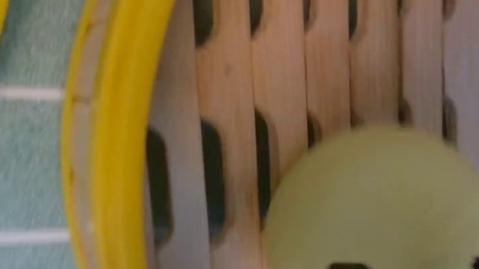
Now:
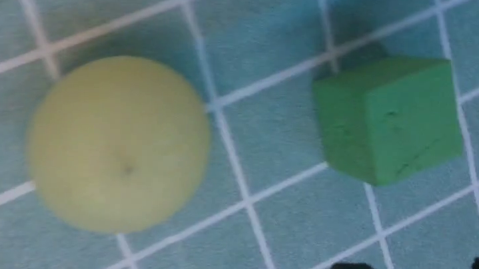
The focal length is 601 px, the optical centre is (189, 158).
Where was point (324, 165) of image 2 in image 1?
out of view
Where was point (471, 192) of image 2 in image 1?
out of view
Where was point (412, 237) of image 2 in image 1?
out of view
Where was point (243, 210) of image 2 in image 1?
out of view
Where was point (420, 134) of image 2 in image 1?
out of view
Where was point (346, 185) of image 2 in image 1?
out of view
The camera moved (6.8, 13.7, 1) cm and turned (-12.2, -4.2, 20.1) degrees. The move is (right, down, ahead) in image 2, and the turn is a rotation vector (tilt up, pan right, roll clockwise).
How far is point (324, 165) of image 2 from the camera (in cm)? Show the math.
In image 1: out of view, so can't triangulate
Depth ≈ 24.0 cm
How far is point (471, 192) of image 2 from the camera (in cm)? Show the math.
In image 1: out of view, so can't triangulate
Depth ≈ 26.6 cm
